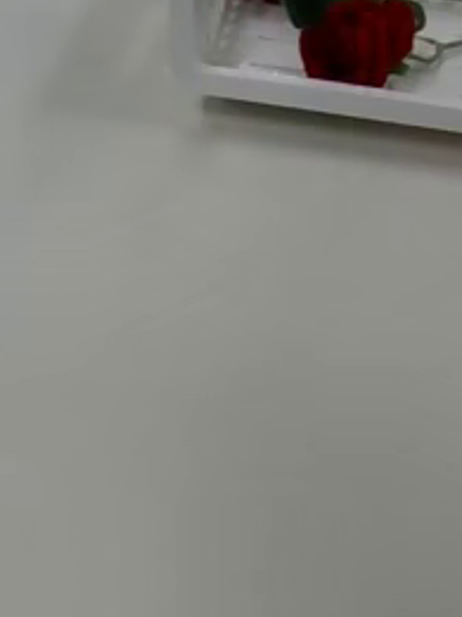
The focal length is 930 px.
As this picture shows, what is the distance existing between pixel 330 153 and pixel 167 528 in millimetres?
356

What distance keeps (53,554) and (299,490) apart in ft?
0.421

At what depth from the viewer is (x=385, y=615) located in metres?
0.438

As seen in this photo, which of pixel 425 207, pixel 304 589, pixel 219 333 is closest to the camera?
pixel 304 589

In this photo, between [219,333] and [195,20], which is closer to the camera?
[219,333]

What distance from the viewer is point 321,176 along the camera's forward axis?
696 mm

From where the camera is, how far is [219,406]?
1.738ft

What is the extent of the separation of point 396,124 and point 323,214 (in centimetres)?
14.1

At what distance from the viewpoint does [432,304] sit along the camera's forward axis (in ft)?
1.970

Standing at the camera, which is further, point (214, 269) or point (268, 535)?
point (214, 269)

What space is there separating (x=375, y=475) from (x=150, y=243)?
9.00 inches

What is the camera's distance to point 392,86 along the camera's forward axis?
778 millimetres

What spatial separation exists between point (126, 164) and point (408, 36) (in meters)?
0.250

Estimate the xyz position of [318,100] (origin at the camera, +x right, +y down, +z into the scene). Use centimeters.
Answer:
(6.8, -15.9, 72.2)

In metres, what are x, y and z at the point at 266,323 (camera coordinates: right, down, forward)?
(0.023, 0.010, 0.580)

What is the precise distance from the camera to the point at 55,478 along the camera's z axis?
0.490 m

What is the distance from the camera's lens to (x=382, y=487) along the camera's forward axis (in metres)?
0.494

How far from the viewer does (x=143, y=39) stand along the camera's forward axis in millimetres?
824

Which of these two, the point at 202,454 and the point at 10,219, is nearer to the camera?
the point at 202,454

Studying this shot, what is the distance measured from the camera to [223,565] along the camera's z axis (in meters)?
0.455

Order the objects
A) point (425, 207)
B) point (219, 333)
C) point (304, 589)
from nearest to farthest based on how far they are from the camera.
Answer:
1. point (304, 589)
2. point (219, 333)
3. point (425, 207)

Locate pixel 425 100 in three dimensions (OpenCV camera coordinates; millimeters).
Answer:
(150, -160, 713)

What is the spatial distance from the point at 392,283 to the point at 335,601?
24.1cm
